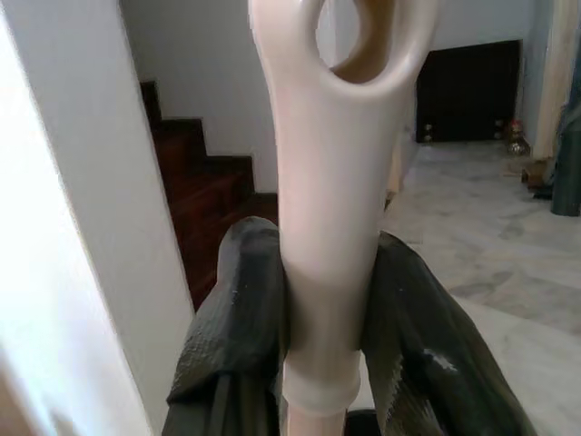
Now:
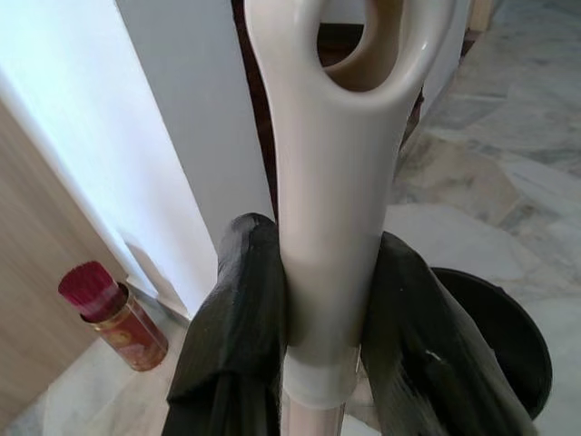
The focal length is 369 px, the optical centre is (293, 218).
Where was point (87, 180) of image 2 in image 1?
[16, 341]
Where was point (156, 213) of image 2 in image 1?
[84, 370]
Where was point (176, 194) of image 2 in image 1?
[104, 347]
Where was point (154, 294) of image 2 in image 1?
out of view
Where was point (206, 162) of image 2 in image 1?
[136, 314]
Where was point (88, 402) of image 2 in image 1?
out of view
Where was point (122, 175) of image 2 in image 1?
[53, 333]
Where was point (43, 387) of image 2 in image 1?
out of view
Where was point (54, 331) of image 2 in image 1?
out of view
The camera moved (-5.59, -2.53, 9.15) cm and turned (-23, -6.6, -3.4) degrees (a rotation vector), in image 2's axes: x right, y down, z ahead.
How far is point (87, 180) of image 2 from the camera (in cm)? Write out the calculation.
Same point in image 1: (16, 341)
Lens distortion: small
With the camera's turn undone = (16, 341) rotated by (23, 6.6, 3.4) degrees = (85, 172)
Shift in y = 172 - 180 = -8 px, too small to triangulate
Estimated depth ≈ 70.8 cm
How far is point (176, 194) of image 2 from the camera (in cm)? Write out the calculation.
Same point in image 1: (104, 347)
Lens distortion: small
With the camera's turn undone = (104, 347) rotated by (23, 6.6, 3.4) degrees = (160, 182)
Shift in x = 160 - 176 = -16 px
Pixels from centre = 160 - 293 = -133 px
Depth = (focal length · move right - pixels from centre · move ahead) / shift = (369 · (-5.59) - (-133) · 9.15) / (-16) = (-2062.71 - (-1216.95)) / (-16) = -845.76 / (-16) = 52.9 cm
